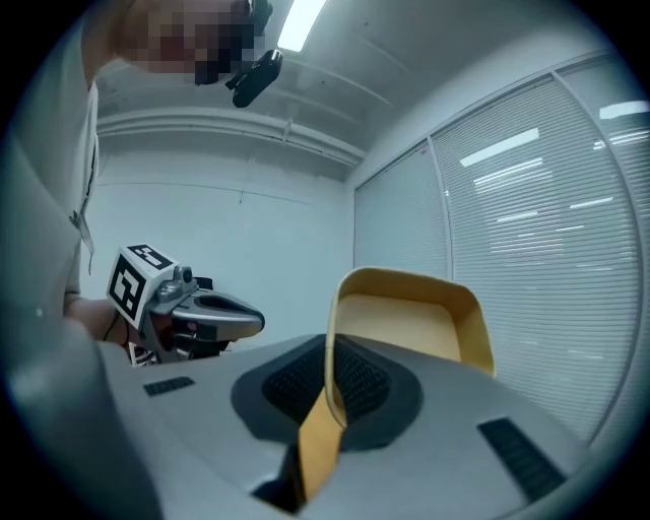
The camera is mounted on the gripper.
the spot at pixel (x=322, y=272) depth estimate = 1.81 metres
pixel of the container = (x=397, y=323)
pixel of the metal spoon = No metal spoon visible
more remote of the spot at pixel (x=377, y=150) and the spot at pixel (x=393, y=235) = The spot at pixel (x=377, y=150)
